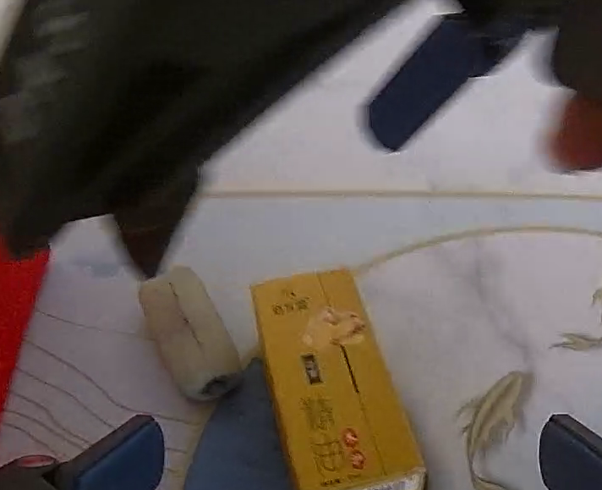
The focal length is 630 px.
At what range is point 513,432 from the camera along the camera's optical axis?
0.577ft

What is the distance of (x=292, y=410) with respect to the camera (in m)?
0.154

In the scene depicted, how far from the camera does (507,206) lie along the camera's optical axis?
0.249 metres

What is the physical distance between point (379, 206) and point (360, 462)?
5.18 inches

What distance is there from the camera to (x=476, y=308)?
21.2cm

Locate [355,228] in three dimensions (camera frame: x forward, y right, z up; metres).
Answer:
(0.245, 0.021, 0.007)

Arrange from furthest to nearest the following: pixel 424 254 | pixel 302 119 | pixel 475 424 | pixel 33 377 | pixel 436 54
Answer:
pixel 302 119
pixel 424 254
pixel 33 377
pixel 475 424
pixel 436 54

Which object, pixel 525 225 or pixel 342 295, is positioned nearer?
pixel 342 295

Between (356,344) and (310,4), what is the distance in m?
0.109

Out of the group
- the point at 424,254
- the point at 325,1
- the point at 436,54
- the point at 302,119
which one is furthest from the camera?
the point at 302,119

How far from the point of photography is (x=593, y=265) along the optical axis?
0.729 ft

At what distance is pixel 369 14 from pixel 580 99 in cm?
3.8

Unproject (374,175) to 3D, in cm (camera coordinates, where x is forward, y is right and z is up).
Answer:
(26.8, 3.1, 3.0)

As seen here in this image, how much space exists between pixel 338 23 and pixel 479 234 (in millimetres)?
169

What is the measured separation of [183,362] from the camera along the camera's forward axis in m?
0.188

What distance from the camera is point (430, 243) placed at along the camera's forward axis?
0.237 meters

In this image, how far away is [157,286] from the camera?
0.209 m

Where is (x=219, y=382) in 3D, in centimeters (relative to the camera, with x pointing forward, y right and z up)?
(19.1, -2.5, -4.2)

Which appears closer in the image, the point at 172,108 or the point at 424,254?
the point at 172,108

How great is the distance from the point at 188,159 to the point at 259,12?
0.037m

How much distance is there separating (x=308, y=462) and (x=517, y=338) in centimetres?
9.4

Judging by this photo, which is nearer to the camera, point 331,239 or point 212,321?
point 212,321

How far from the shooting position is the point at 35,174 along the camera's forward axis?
0.253ft
